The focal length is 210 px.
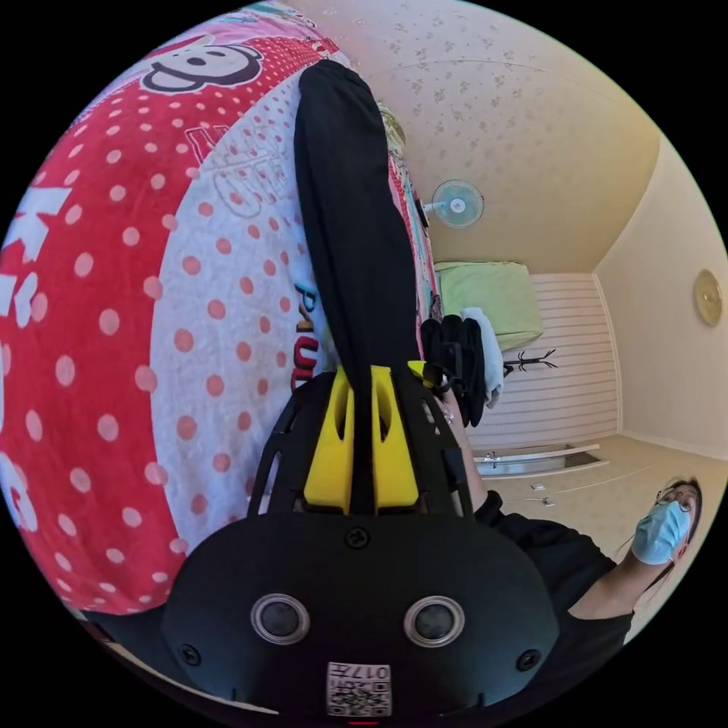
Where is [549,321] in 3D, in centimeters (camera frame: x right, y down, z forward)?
(242.9, -64.5, 218.9)

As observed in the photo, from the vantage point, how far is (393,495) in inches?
2.47

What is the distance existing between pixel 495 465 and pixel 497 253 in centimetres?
248.2

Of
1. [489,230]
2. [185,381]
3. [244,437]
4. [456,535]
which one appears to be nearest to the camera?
[456,535]

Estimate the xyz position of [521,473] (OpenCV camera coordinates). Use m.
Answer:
(1.550, 1.036, 1.669)

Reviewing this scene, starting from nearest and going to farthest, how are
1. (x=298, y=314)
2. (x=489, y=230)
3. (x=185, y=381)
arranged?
(x=185, y=381) < (x=298, y=314) < (x=489, y=230)

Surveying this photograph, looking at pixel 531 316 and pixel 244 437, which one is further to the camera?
pixel 531 316

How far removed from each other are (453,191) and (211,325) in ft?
6.140

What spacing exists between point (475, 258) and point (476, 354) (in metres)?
2.332

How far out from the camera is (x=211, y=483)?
7.1 centimetres

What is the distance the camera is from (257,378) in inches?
4.11

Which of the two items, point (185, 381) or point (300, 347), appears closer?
point (185, 381)

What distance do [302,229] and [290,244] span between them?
29 mm

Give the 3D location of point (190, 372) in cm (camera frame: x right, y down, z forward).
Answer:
(-7.1, 0.1, 6.9)

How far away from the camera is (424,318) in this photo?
842mm

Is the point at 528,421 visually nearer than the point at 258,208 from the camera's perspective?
No

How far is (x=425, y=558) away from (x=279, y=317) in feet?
0.433

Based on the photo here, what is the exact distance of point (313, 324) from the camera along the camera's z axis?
15.3 cm

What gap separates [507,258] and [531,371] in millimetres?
1489

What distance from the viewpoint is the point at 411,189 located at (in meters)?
1.253

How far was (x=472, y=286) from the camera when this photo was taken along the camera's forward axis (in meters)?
2.323

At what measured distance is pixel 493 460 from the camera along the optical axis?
6.262 feet

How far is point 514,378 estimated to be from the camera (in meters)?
2.383
